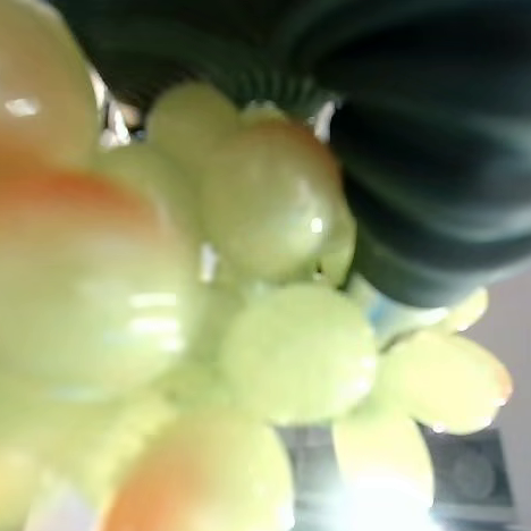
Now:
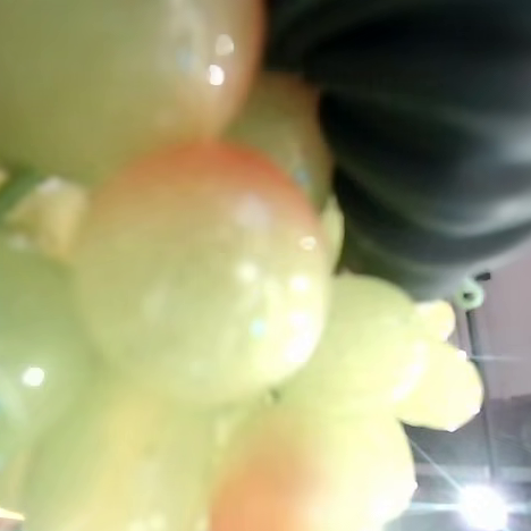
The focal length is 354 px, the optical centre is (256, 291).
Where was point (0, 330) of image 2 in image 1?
out of view
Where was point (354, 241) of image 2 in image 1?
on the gripper
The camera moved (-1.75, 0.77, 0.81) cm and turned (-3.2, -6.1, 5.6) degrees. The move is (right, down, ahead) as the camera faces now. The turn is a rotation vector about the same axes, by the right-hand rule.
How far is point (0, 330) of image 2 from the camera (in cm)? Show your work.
In image 1: out of view, so can't triangulate
Estimated depth ≈ 5.4 cm
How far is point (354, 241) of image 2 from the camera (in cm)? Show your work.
In image 1: it moves with the camera, so can't triangulate
Estimated depth ≈ 7.2 cm
